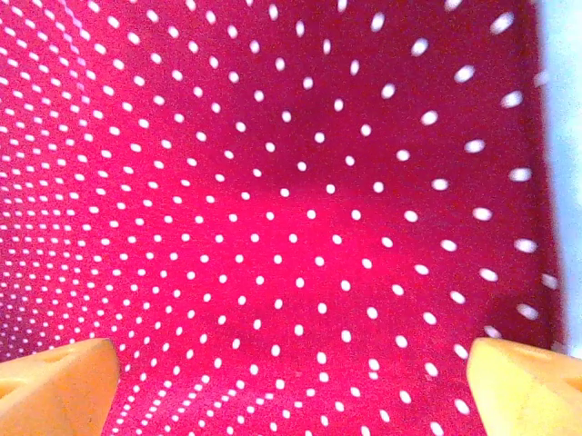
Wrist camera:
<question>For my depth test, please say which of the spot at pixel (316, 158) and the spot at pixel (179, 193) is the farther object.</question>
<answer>the spot at pixel (179, 193)</answer>
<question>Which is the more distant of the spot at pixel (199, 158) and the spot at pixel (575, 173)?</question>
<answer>the spot at pixel (199, 158)</answer>
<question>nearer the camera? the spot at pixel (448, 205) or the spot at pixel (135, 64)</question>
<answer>the spot at pixel (448, 205)</answer>
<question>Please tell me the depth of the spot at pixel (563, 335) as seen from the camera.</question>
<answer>0.09 m</answer>
